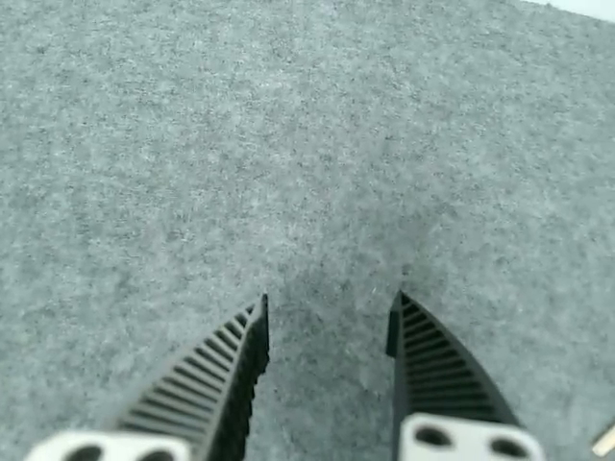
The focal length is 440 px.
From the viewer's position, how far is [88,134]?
0.186 metres

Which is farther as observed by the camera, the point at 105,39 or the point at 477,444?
the point at 105,39

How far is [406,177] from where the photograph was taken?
193 millimetres

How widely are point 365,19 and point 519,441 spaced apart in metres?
0.206

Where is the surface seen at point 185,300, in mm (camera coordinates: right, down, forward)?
(-45, 29, 173)

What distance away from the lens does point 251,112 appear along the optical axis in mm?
196

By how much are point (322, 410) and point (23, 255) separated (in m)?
0.130

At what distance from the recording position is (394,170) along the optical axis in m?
0.195

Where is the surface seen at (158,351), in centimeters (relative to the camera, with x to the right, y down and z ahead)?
(-5.4, 4.8, 16.8)

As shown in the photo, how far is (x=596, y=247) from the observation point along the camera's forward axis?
0.192 m

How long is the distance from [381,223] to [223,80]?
97 millimetres

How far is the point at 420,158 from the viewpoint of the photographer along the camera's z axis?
0.197 metres

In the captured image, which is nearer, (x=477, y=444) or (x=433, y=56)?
(x=477, y=444)

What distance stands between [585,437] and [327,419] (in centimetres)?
10.4

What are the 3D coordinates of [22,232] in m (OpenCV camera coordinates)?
(-0.109, 0.003, 0.173)

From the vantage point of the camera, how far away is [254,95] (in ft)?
0.655

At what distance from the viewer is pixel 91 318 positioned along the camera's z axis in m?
0.168

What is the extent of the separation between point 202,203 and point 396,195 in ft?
0.272

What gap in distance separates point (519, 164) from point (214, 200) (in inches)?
5.41

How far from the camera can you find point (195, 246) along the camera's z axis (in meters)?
0.177

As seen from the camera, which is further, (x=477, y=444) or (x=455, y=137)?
(x=455, y=137)
